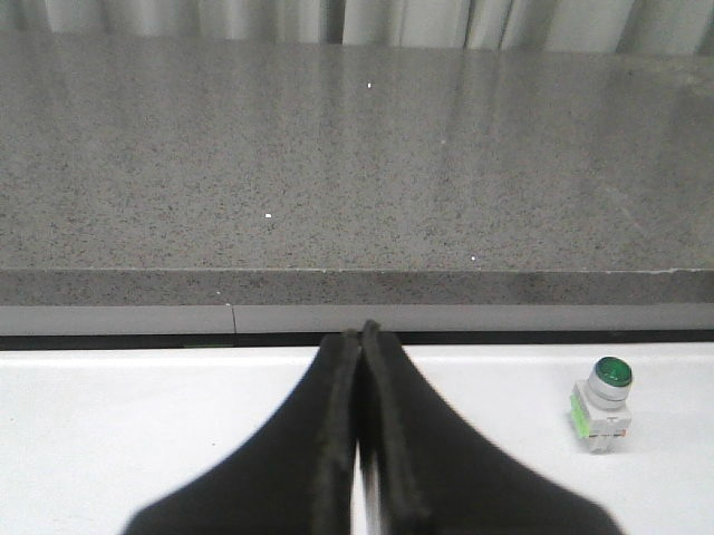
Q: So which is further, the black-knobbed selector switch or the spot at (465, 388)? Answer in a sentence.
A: I'd need a view that shows the black-knobbed selector switch, and this one doesn't.
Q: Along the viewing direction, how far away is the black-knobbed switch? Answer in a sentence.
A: The camera can't see the black-knobbed switch from here.
Q: At which pixel can you see the green-capped switch, and how far away, in centimetres?
A: (604, 401), 39.8 cm
